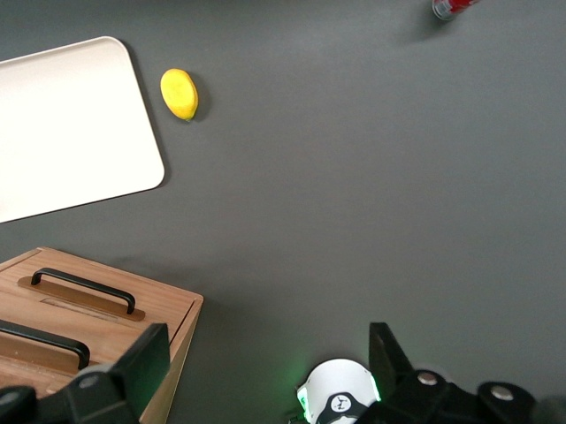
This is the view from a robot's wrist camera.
point (340, 214) depth from viewpoint: 26.4 in
point (342, 407) depth from viewpoint: 25.2 in
point (355, 181) depth from viewpoint: 25.8 in
point (123, 128) depth from viewpoint: 24.4 in
point (51, 177) depth from viewpoint: 25.2 in
point (38, 268) depth from viewpoint: 24.3 in
